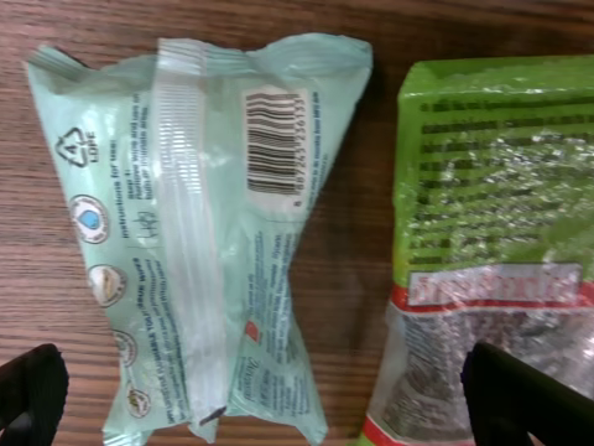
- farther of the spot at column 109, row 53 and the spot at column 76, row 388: spot at column 76, row 388
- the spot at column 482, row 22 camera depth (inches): 5
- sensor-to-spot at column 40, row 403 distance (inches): 3
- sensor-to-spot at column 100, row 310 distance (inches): 5
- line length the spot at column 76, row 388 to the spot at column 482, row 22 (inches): 7
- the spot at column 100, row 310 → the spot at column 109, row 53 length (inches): 3
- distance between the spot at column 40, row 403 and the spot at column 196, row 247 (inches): 2
